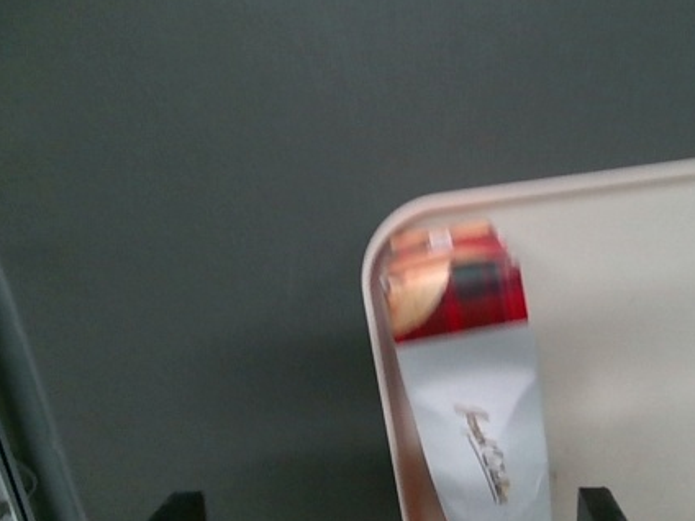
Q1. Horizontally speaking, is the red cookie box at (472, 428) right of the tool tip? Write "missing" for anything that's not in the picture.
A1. Yes

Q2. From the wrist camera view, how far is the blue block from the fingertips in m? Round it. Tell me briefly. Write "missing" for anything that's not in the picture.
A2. missing

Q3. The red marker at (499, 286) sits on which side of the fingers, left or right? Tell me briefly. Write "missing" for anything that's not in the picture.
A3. missing

